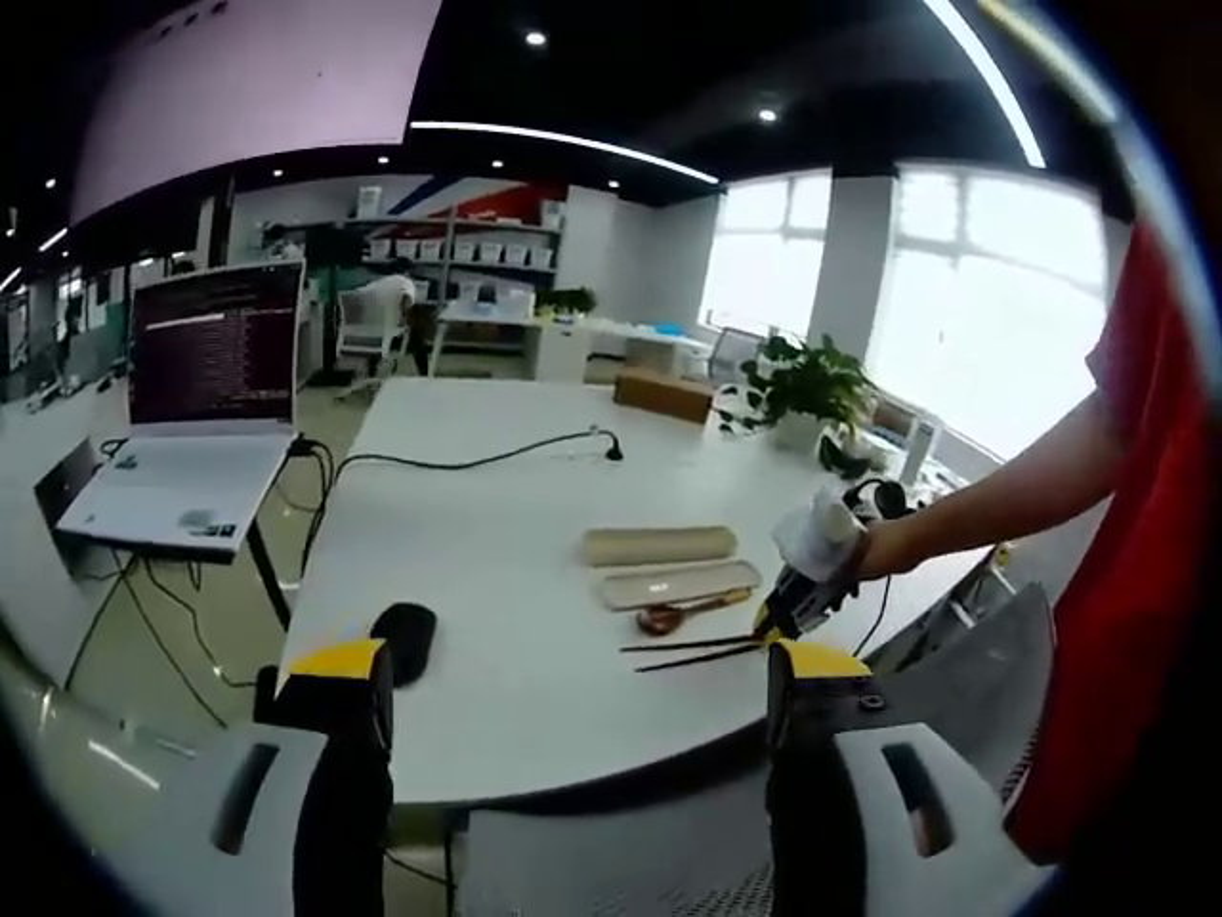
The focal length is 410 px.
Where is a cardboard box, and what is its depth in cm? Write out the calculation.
Pixel: (642, 390)
Edge pixels: (615, 382), (710, 406)
Span in the image = sqrt((710 - 615)^2 + (406 - 382)^2) = 98 px
Actual span: about 30.2 cm
Depth = focal length * actual span / span in the image = 410 * 30.2 / 98 = 126.3 cm
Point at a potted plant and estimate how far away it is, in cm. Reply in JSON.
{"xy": [804, 390], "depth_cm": 110.4}
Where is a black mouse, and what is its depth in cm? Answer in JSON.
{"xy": [405, 625], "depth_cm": 34.7}
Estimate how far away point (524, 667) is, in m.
0.36
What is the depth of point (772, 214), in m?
3.52
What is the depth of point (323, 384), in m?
3.69
